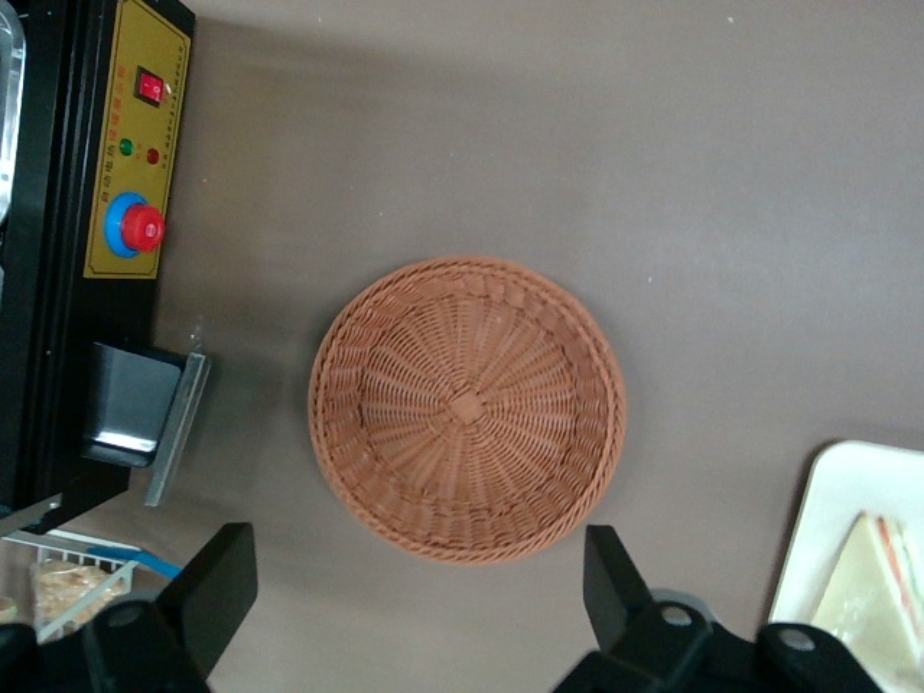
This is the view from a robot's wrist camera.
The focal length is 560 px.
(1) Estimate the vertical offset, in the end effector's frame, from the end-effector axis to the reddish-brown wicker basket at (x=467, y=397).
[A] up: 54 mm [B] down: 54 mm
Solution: B
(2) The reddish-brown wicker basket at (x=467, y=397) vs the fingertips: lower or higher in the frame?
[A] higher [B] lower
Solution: A
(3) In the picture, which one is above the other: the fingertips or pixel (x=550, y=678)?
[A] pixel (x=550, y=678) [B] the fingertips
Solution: B
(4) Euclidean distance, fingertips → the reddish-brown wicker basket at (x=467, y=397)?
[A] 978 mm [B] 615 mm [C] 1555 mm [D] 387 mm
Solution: D
